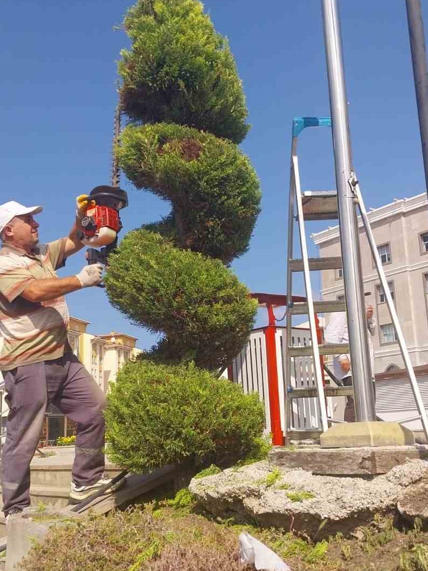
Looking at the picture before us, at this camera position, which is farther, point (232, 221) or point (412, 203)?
point (412, 203)

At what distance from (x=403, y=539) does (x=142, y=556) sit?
1236mm

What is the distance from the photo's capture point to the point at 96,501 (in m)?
4.48

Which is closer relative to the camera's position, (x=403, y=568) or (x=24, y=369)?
(x=403, y=568)

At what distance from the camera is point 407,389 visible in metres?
12.0

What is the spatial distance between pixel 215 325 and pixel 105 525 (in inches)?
76.6

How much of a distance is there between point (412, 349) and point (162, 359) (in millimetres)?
37045

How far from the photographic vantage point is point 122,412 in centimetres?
434

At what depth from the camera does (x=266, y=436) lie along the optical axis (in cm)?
568

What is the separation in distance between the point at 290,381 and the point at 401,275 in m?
37.3

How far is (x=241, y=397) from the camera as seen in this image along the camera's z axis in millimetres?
4493

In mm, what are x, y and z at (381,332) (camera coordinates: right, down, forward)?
(10897, 3054, 40978)

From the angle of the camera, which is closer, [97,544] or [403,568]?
[403,568]

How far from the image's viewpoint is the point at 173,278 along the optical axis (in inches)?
190

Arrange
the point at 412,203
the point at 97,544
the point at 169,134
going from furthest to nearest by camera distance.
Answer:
the point at 412,203 > the point at 169,134 > the point at 97,544

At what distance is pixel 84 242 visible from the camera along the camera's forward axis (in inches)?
199

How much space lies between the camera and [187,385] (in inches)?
171

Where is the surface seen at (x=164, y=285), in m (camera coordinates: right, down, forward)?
(-0.38, 0.00, 4.78)

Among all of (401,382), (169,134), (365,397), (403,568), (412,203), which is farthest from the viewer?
(412,203)

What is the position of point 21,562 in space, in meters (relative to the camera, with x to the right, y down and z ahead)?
(-1.05, 1.51, 3.37)

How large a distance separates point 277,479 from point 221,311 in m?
1.65

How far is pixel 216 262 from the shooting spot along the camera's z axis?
5162 millimetres

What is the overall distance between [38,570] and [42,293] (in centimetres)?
189
